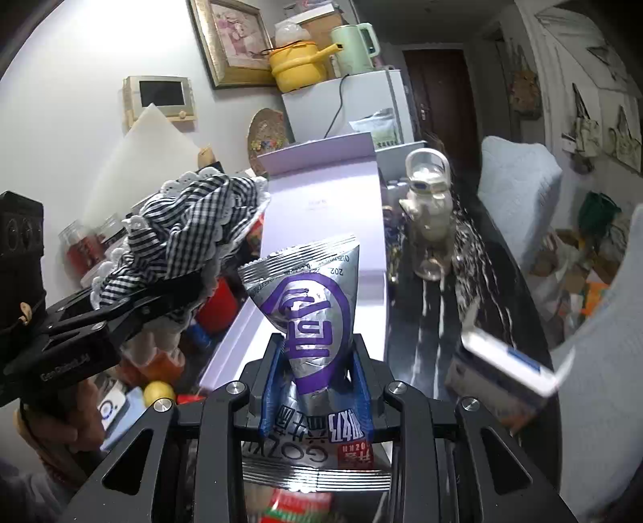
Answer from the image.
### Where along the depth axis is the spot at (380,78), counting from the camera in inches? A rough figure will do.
around 28 inches

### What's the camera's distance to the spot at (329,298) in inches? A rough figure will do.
around 4 inches

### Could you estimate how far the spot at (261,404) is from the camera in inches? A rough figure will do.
around 3 inches

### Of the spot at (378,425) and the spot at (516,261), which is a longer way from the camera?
the spot at (516,261)

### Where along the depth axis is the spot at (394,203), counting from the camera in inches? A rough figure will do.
around 22 inches

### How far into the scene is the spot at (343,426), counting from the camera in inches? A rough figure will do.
around 3 inches

